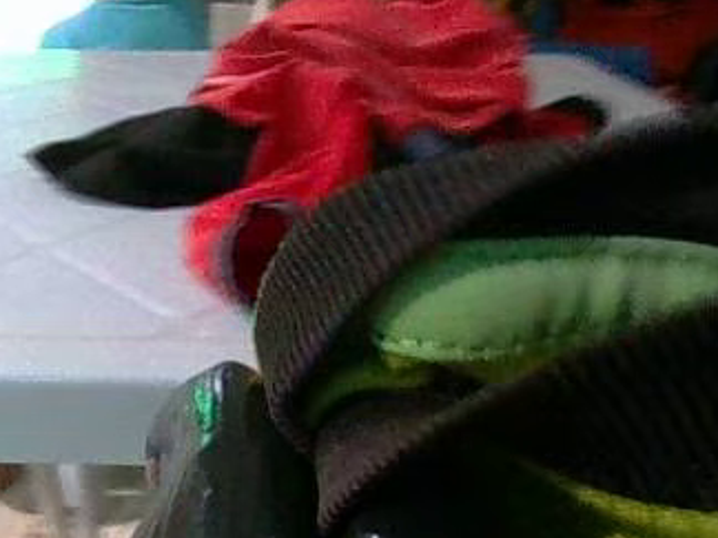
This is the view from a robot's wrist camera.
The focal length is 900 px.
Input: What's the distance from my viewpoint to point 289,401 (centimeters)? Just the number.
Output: 7.2
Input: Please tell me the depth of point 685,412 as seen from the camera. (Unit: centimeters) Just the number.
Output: 7.0
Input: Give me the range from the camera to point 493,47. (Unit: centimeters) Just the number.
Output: 59.5
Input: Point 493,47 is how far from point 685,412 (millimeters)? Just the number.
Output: 549
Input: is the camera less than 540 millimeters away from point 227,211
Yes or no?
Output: yes
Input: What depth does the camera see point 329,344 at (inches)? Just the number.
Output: 2.8
